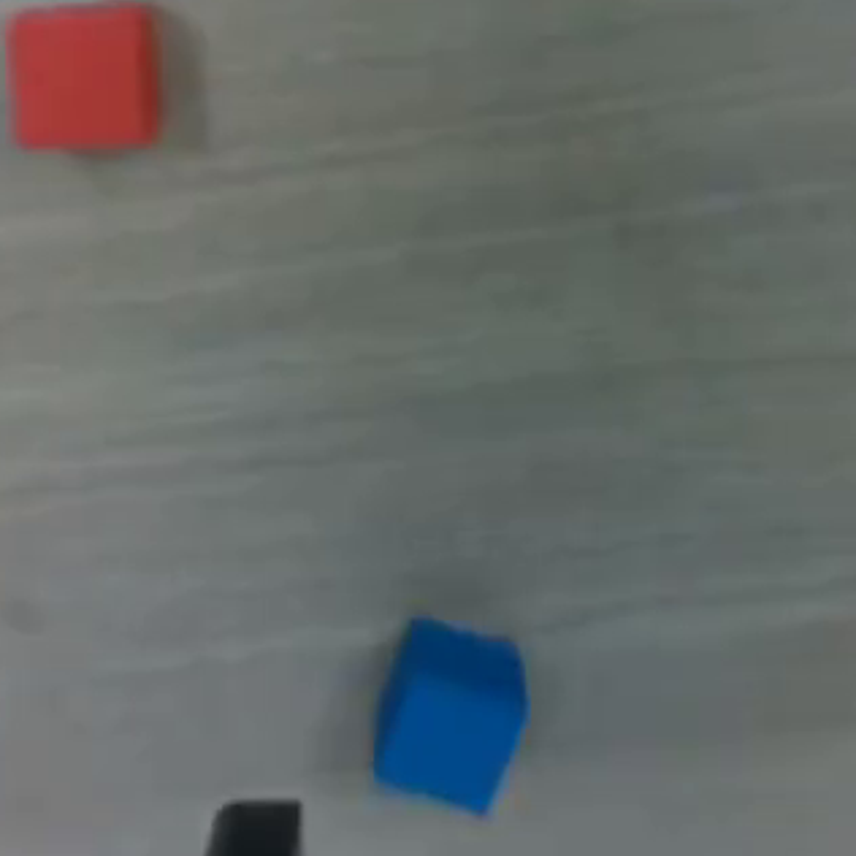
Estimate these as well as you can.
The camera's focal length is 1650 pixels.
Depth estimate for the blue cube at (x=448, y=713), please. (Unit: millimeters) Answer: 332
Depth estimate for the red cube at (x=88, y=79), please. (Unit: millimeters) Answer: 308
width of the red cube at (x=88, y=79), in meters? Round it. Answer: 0.03
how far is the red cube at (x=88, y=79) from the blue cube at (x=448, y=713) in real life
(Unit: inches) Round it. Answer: 6
